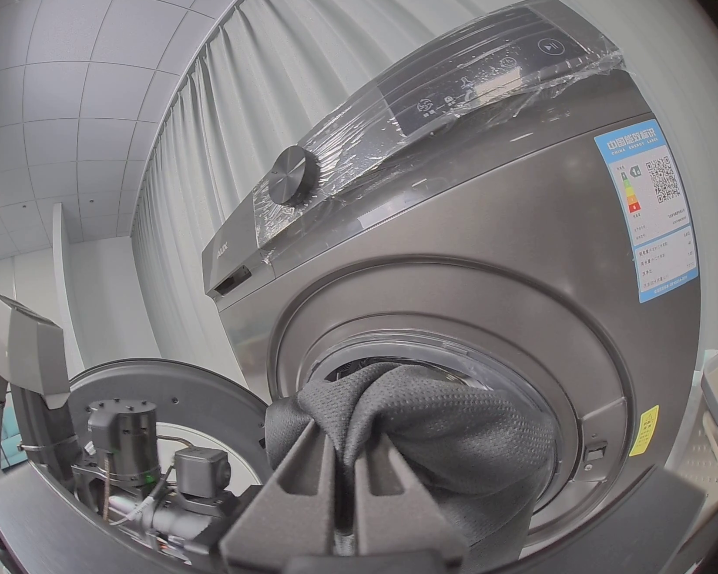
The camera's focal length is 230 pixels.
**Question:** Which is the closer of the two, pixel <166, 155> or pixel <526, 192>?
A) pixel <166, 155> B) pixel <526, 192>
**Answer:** B) pixel <526, 192>

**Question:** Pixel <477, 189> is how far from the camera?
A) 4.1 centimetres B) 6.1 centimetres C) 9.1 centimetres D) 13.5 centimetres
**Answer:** D) 13.5 centimetres

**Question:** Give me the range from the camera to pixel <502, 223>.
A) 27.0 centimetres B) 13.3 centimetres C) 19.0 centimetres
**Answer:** B) 13.3 centimetres

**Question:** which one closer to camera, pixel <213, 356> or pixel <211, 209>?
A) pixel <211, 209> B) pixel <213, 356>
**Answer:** A) pixel <211, 209>

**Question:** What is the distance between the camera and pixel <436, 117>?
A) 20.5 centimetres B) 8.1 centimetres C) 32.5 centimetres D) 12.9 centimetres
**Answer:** D) 12.9 centimetres

